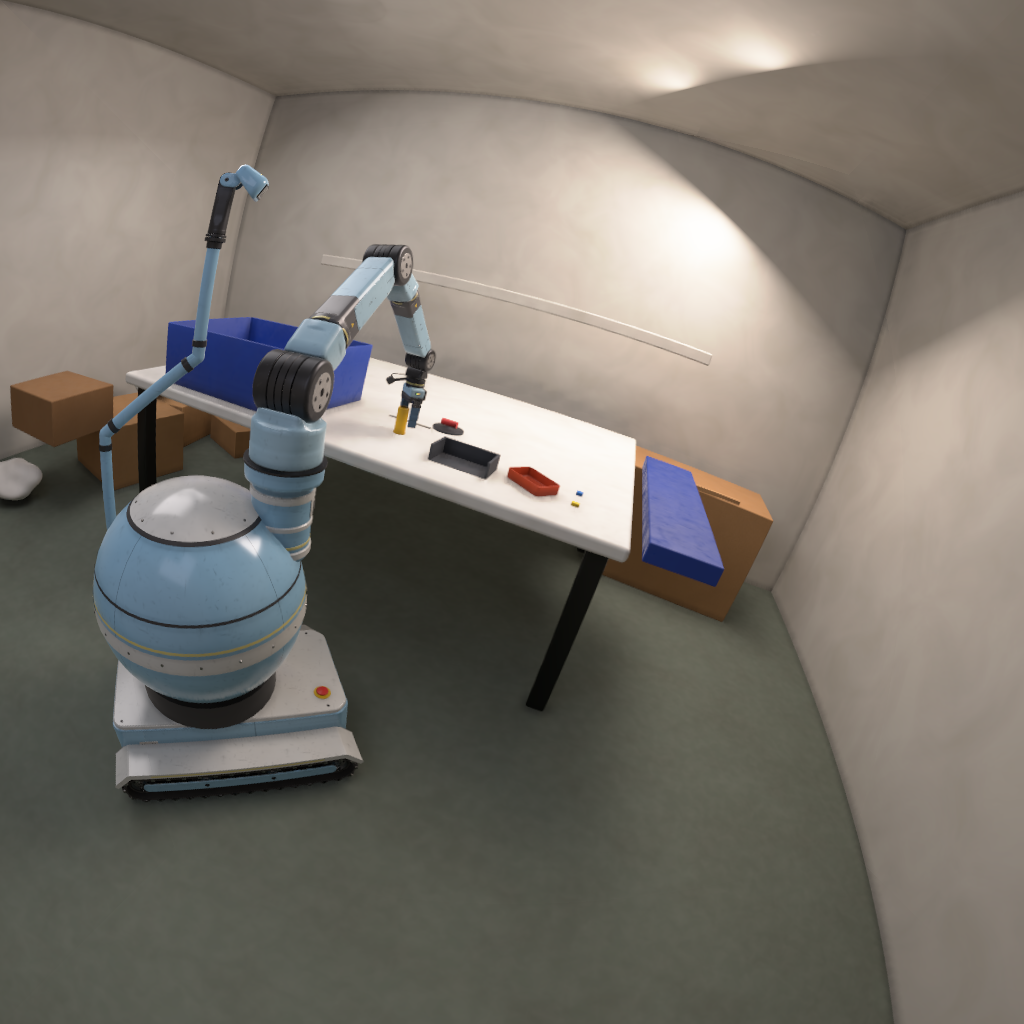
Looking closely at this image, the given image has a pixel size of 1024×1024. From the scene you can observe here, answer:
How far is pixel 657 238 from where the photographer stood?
2.584 m

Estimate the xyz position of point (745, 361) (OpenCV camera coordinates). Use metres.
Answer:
(1.412, -0.910, 2.701)

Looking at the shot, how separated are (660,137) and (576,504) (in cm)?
250.1

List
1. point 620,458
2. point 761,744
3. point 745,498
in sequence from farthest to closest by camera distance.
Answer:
1. point 745,498
2. point 620,458
3. point 761,744

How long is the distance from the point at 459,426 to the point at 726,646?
1.722 m

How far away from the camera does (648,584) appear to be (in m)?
2.650

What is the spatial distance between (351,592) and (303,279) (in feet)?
8.335

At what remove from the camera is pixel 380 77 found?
2341 mm

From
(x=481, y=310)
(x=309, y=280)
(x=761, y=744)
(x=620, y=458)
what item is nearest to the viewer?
(x=761, y=744)

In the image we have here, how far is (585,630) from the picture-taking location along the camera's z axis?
220.1cm

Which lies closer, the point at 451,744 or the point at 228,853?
the point at 228,853

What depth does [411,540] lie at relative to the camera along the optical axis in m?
2.521

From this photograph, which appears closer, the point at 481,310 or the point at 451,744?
the point at 451,744

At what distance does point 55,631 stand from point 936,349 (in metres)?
3.929

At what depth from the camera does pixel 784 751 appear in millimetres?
1696

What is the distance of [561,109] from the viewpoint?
2409 mm

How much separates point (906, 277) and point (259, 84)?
15.238ft

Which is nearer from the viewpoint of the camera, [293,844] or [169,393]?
[293,844]

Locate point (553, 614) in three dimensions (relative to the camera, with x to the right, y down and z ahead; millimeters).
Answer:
(191, 471, 2256)

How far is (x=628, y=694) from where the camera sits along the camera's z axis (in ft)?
6.103

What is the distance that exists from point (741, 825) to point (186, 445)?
354.7 cm

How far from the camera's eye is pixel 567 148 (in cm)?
250.2

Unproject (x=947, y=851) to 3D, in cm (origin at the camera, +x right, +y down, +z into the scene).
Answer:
(132.0, 102.9, 83.9)
